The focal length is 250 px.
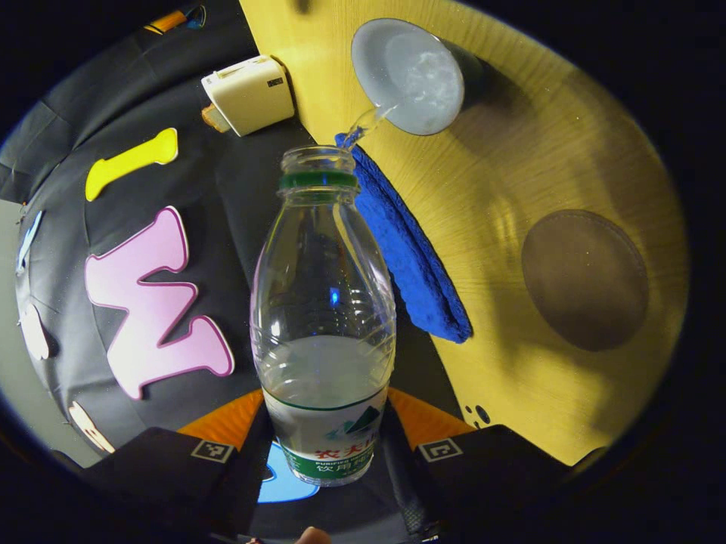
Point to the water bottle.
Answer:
(322, 302)

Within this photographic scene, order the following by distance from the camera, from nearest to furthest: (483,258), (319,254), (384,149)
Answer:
(319,254)
(483,258)
(384,149)

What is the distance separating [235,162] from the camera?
40.5cm

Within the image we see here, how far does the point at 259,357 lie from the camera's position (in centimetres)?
8.3

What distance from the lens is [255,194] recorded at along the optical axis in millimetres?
397

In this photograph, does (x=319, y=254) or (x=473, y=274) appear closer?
(x=319, y=254)

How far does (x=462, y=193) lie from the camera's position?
0.20 meters

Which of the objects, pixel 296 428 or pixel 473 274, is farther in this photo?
pixel 473 274

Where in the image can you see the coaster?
(584, 279)

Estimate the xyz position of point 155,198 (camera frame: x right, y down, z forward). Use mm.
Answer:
(-422, -183, 343)

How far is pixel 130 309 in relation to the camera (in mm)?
289

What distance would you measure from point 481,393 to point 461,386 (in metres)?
0.06

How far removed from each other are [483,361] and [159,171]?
0.77 m

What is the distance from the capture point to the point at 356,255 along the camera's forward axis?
0.271ft

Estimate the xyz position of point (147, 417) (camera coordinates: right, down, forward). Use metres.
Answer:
(-0.411, 0.341, 0.245)

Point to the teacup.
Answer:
[408, 75]

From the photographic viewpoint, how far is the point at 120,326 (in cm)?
27.6

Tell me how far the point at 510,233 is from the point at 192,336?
452mm

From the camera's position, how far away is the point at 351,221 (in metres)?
0.08

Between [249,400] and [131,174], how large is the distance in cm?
65.3
